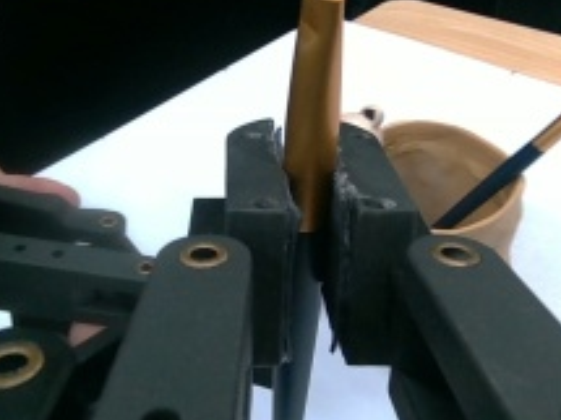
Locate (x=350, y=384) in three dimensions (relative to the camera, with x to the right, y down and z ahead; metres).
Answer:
(0.032, 0.080, 0.263)

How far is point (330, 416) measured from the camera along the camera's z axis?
25.3cm

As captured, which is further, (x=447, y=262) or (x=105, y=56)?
(x=105, y=56)

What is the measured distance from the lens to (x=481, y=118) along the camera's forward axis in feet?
1.270

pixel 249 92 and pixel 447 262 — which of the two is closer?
pixel 447 262

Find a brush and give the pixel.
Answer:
(314, 100)

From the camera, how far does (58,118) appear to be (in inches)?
39.74

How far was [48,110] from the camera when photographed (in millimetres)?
991

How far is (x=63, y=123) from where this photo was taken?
102.0 centimetres

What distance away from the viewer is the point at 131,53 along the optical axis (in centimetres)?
105.6

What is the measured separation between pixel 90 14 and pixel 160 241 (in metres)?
0.762

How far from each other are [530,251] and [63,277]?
0.797 feet

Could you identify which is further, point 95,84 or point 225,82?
point 95,84

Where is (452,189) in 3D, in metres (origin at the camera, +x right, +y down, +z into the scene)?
(0.083, -0.010, 0.276)

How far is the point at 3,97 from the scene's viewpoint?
3.057 feet

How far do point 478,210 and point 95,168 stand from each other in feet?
0.923

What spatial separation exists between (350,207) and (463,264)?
0.019 m

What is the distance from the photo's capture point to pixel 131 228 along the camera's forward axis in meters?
0.363
